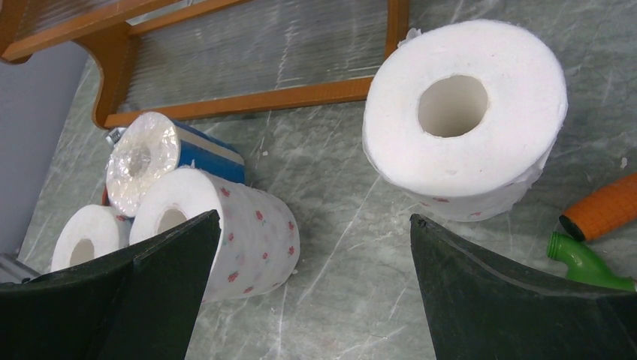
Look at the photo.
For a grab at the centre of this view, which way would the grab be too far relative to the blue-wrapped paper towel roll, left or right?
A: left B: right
B: right
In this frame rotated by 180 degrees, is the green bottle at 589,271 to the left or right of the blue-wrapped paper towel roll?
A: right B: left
B: left
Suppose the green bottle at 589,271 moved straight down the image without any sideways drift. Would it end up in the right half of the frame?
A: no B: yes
B: yes
